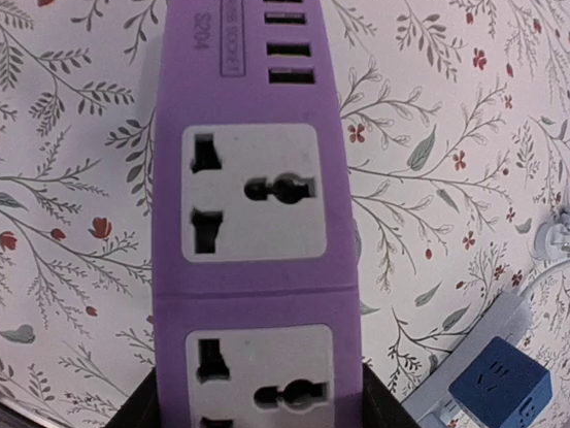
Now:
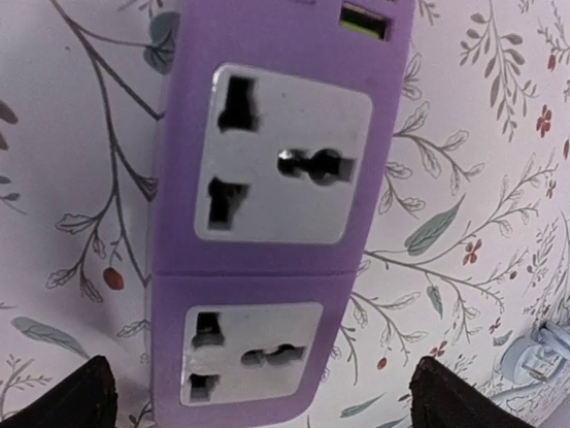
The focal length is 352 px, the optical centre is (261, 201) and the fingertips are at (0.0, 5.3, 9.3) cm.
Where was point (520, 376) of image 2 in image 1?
[553, 254]
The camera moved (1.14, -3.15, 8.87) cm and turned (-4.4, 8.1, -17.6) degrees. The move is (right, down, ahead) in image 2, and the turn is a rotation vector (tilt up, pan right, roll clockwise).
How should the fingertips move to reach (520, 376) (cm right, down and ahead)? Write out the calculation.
Same point in image 1: (553, 254)
Lens distortion: too large to triangulate
Depth: about 19.2 cm
Right of the camera: about 19.4 cm
Down from the camera: about 13.2 cm
From the fingertips = (right, down, depth) - fingertips = (19.4, 13.2, 19.2) - (0.0, 5.3, 9.3) = (19.4, 7.9, 9.9) cm
Between the fingers? no
